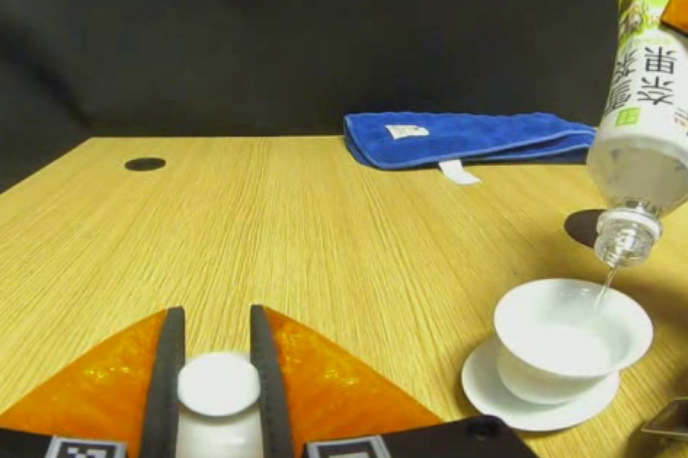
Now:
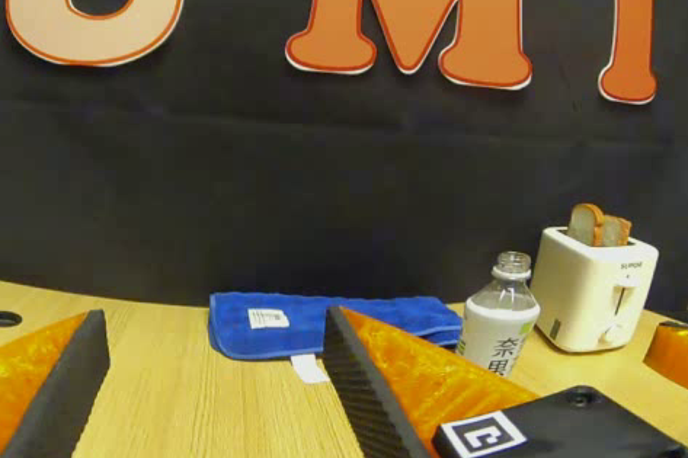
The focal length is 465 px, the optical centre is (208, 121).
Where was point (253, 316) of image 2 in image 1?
[392, 129]
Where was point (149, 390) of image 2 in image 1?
[317, 199]
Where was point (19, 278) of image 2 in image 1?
[148, 131]
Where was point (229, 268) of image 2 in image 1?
[355, 92]
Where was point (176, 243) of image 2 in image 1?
[310, 71]
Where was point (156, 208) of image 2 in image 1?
[287, 38]
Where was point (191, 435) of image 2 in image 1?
[377, 227]
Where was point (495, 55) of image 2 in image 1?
out of view
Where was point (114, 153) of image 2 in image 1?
out of view
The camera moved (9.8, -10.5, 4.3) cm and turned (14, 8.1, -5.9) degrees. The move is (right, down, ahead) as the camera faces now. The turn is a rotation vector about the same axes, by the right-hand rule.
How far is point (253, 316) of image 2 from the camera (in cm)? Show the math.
Same point in image 1: (392, 129)
Lens distortion: too large to triangulate
Depth ≈ 56.7 cm
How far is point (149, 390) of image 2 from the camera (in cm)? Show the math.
Same point in image 1: (317, 199)
Lens distortion: too large to triangulate
Depth ≈ 41.0 cm
